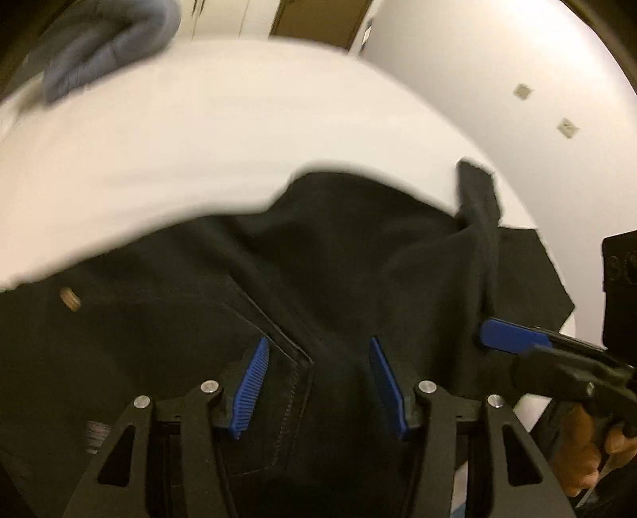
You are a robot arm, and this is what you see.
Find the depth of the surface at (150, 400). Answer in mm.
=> 62mm
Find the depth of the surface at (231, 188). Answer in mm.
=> 191mm
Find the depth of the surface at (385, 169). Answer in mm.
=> 274mm
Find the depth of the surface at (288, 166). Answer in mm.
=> 224mm
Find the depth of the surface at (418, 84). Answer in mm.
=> 636mm
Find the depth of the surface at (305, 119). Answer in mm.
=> 291mm
